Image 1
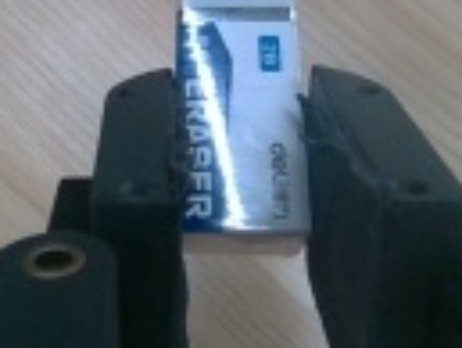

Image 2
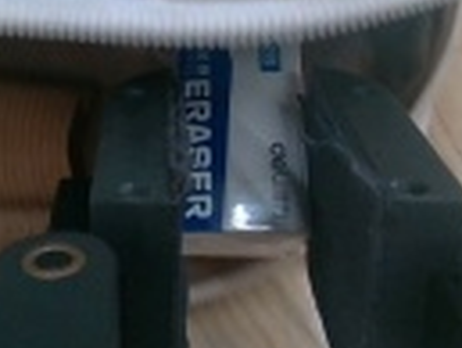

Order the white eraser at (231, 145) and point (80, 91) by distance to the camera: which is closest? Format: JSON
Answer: {"result": "white eraser at (231, 145)"}
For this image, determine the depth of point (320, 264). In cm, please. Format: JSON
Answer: {"result_cm": 9.1}
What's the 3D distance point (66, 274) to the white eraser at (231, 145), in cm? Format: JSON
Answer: {"result_cm": 3.0}
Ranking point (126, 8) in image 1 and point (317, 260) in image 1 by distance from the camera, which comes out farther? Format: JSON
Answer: {"result": "point (126, 8) in image 1"}
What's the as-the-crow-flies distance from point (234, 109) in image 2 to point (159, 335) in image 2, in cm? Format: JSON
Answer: {"result_cm": 2.9}
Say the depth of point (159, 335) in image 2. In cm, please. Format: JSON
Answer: {"result_cm": 7.7}
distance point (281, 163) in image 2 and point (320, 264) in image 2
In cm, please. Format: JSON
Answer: {"result_cm": 1.2}
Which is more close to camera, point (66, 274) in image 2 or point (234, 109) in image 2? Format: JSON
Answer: {"result": "point (66, 274) in image 2"}
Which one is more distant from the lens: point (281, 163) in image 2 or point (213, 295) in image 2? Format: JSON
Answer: {"result": "point (213, 295) in image 2"}
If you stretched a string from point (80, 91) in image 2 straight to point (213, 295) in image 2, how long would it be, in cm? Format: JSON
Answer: {"result_cm": 4.1}
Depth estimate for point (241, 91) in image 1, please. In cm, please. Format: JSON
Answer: {"result_cm": 9.1}
